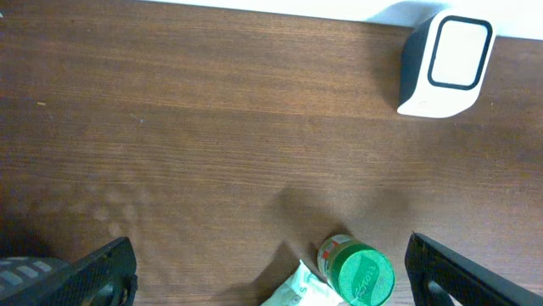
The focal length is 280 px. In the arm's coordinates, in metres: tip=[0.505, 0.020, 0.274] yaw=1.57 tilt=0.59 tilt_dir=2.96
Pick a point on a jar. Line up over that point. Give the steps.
Jar: pixel (355, 267)
Where the gripper would land: (244, 203)
Error right in the image ~ 0.121 m
Error up in the image ~ -0.065 m
Image right, in the arm's axes = (cos(yaw), sin(yaw)) = (cos(1.57), sin(1.57)) = (0.001, 1.000)
Image up, in the arm's axes = (-sin(yaw), cos(yaw)) = (-1.000, 0.001)
Move = error right * image right + error up * image up = 0.121 * (0.001, 1.000) + (-0.065) * (-1.000, 0.001) = (0.065, 0.121) m
New position = tip + move = (0.505, 0.020) + (0.065, 0.121) = (0.570, 0.141) m
Distance to move = sqrt(0.065**2 + 0.121**2) = 0.137 m
Lined up before the move (within 0.02 m)? 0.137 >= 0.02, so no
